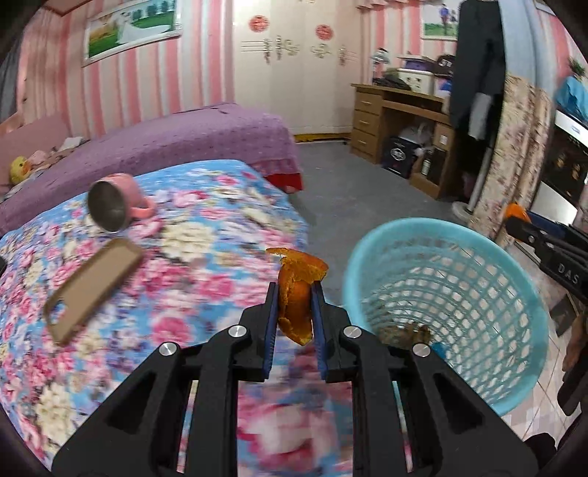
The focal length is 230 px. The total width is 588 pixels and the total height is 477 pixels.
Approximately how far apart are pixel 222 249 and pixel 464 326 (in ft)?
1.18

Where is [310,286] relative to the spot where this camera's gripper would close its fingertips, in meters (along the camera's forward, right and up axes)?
(-0.013, 0.009, 0.007)

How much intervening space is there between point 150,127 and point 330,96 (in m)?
1.98

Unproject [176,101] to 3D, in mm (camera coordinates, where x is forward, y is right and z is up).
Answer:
(2126, -1409, 1585)

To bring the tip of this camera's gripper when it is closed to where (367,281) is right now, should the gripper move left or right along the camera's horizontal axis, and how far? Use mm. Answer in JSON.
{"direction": "right", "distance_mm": 82}

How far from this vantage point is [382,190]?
1505 mm

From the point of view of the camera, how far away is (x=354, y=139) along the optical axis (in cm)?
210.4

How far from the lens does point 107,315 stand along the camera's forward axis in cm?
14.7

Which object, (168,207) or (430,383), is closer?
(430,383)

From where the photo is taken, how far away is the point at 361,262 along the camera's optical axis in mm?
198

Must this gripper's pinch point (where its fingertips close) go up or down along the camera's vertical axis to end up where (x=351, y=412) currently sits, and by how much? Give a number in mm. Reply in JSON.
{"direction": "down", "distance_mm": 72}

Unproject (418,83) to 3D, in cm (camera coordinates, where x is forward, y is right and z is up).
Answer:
(143.3, 109.1, 131.5)

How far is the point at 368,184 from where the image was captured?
5.182ft

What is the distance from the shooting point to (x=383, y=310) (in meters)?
0.32

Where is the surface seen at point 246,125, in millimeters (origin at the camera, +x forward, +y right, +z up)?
(905, -207, 476)

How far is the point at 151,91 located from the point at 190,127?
196.4 centimetres

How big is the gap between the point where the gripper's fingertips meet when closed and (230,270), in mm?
88

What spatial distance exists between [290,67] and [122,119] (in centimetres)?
207.4

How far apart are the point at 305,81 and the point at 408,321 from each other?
2.52 m

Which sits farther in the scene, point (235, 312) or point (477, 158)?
point (477, 158)

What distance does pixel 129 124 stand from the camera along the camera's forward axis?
1.99m

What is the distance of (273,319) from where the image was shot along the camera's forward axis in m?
0.09

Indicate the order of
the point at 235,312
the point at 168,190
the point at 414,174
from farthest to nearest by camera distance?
the point at 414,174 > the point at 168,190 > the point at 235,312

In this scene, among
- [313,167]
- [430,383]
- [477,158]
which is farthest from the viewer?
[313,167]

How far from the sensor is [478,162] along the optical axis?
1.18 metres

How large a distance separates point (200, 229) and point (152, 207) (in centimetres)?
10.9
